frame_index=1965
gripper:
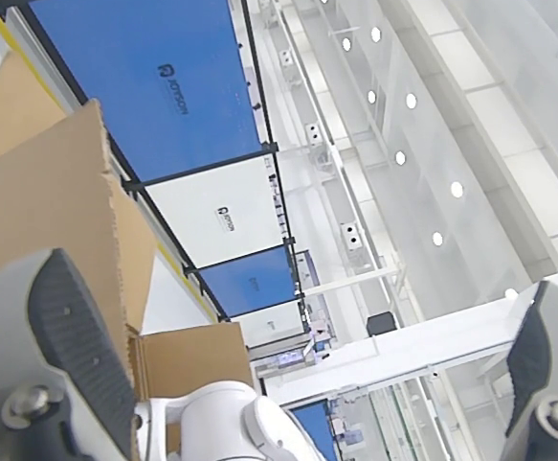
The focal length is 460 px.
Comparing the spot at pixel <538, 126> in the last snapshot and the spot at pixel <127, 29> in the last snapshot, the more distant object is the spot at pixel <538, 126> in the last snapshot.
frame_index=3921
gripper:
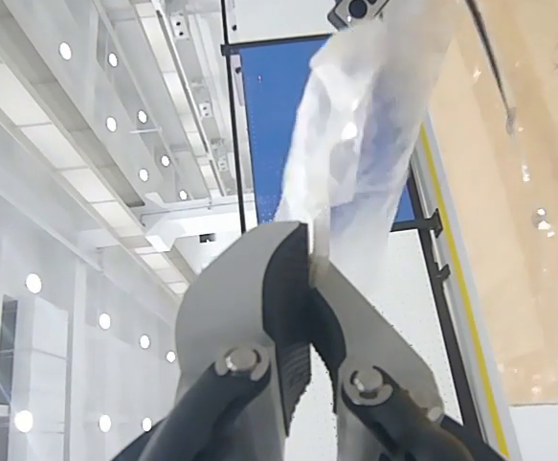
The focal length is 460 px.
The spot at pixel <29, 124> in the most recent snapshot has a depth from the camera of 20 feet.
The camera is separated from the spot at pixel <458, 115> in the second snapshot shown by 1 foot.
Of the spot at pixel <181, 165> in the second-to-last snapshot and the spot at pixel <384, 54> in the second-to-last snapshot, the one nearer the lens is the spot at pixel <181, 165> in the second-to-last snapshot.
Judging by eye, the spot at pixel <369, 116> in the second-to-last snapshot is 26 feet from the camera.
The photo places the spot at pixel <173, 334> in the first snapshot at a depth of 2 feet.
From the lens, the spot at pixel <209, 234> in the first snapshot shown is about 13 feet away.
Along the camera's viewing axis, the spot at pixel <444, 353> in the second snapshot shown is 8 feet out.
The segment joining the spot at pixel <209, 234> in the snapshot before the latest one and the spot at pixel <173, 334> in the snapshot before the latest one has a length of 11 feet.
